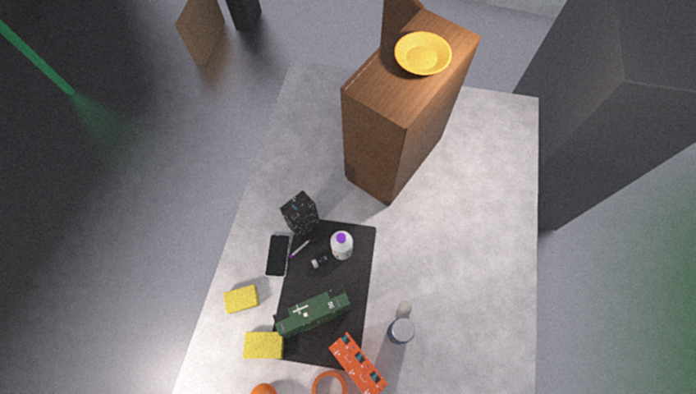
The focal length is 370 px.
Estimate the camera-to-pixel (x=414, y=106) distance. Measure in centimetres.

88.6 cm

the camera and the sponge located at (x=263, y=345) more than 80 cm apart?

yes

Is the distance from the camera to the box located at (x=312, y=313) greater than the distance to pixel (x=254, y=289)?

no

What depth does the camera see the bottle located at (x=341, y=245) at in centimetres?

113.0 cm

